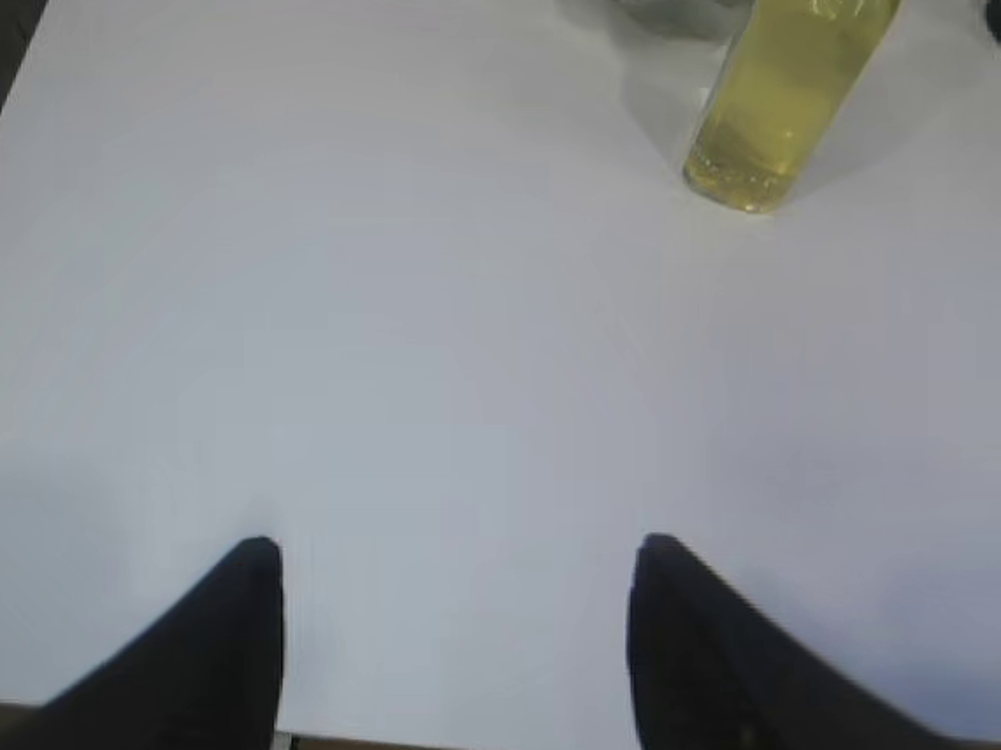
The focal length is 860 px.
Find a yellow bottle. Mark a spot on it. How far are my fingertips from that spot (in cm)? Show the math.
Where the fingertips would meet: pixel (457, 596), depth: about 12.0 cm
Yellow bottle: pixel (810, 37), depth: about 39.8 cm
Ahead = object depth - fingertip depth = 39.8 - 12.0 = 27.8 cm
Right of the fingertips: about 16.6 cm
Down from the fingertips: about -18.3 cm
Distance = sqrt(ahead^2 + right^2 + down^2) = sqrt(27.8^2 + 16.6^2 + (-18.3)^2) = 37.2 cm
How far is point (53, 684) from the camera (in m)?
0.368
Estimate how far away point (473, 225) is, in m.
0.486
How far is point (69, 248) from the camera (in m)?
0.465
